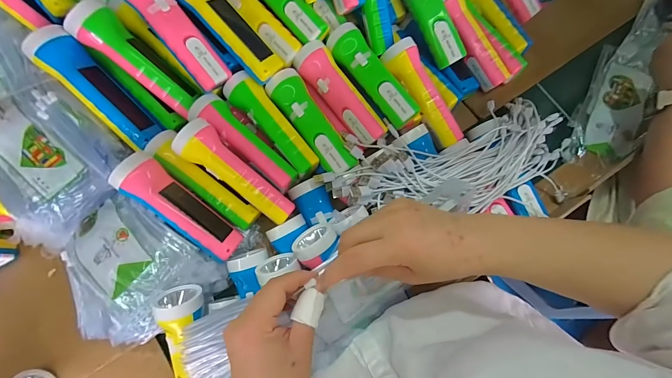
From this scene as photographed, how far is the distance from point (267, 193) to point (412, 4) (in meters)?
0.332

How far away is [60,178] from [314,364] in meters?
0.382

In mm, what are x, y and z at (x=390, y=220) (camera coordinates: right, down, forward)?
(46, 26, 264)

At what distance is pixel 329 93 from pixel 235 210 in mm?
204

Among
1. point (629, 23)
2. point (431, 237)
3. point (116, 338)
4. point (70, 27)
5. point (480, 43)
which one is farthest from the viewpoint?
point (629, 23)

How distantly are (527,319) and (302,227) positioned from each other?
1.048 feet

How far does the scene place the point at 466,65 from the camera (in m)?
0.480

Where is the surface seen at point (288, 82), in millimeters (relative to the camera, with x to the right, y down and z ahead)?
(-64, -143, 416)

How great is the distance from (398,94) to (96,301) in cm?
46.9

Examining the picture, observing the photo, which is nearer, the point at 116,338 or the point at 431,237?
the point at 431,237

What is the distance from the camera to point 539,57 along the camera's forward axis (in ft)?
1.780

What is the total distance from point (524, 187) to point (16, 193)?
65.8 centimetres

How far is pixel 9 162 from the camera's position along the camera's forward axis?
37.0 centimetres

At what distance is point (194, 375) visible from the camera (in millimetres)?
345

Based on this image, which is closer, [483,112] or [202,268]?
[202,268]

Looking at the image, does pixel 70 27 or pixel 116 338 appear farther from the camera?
pixel 116 338

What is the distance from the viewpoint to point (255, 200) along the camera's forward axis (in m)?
0.384

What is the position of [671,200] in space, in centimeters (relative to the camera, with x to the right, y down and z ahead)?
(39.3, 1.4, 36.4)

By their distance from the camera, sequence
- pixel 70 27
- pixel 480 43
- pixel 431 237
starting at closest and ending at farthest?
pixel 431 237, pixel 70 27, pixel 480 43

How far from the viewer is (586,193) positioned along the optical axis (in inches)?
17.12

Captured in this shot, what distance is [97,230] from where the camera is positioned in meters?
0.387

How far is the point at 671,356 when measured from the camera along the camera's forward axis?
223mm

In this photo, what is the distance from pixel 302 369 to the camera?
0.248 m
